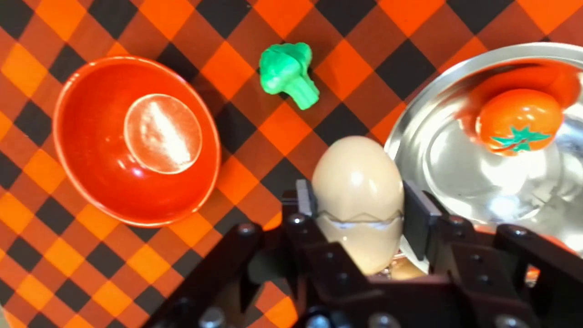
**Estimate the distance that separates point (53, 245) and point (357, 269). In centimetres, please. Number only.**
47

**Let me know whether point (255, 96) is farther from the camera than 80cm. True or false?**
false

**In the actual world, point (309, 143) is how far from point (223, 169)? In centimetres, please. Number only.**
10

**What distance separates point (357, 269) from the camera? In centimetres, please. Number only.**
9

**Work out how much farther point (58, 306) lies from the camera than point (309, 143) does. In centimetres, please. Number only.**
11

**How far back from the lens is point (53, 245)? In centimetres, please. Number only.**
42

